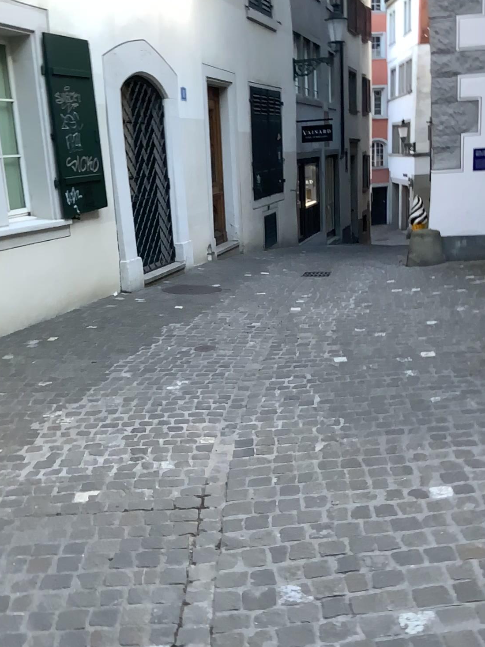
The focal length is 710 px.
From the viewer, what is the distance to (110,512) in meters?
2.90

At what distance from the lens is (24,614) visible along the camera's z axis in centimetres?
225

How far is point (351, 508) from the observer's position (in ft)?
9.05

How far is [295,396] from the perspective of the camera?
163 inches

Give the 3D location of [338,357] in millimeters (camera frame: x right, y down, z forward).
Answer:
(661, 231, 4841)

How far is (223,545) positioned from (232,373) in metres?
2.13

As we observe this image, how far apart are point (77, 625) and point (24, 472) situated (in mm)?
1239

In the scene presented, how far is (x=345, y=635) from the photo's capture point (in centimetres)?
204

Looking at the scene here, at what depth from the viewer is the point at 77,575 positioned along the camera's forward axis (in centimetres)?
246

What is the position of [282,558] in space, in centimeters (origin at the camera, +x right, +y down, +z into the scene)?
(14, 83, 248)

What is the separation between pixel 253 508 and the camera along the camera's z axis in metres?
2.86

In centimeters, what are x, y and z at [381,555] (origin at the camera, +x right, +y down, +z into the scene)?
(48, 79, 242)

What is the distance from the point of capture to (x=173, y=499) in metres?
3.00

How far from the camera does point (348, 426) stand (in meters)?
3.60
